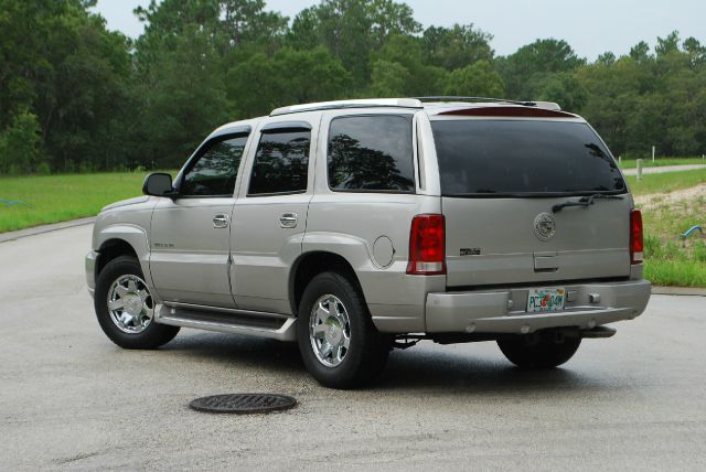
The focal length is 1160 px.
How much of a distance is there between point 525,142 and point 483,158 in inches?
15.4

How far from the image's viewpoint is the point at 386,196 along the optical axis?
7.64m

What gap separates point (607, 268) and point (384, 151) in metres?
1.74

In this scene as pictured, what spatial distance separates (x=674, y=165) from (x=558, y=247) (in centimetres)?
5913

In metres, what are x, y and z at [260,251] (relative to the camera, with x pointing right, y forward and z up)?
(-0.68, 8.59, -0.12)

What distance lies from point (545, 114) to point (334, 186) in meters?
1.57

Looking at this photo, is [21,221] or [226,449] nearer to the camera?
[226,449]

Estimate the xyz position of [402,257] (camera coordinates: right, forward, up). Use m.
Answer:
(0.31, 7.42, -0.14)

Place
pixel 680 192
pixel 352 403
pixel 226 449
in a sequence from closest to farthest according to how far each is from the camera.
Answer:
1. pixel 226 449
2. pixel 352 403
3. pixel 680 192

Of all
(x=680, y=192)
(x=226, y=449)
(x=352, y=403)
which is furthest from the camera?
(x=680, y=192)

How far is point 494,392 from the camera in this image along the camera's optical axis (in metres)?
7.89

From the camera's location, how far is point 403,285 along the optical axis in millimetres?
7387

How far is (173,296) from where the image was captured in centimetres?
955

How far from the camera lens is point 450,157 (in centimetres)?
758

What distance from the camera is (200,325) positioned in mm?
9148

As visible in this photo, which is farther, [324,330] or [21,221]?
[21,221]

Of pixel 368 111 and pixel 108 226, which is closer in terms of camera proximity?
pixel 368 111

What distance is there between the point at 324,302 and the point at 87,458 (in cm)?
249

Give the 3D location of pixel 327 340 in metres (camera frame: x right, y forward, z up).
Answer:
(-0.18, 8.05, -0.72)

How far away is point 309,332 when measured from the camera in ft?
26.8

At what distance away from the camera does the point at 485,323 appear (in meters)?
7.40

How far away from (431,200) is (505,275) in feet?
2.33

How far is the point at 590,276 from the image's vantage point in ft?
26.1
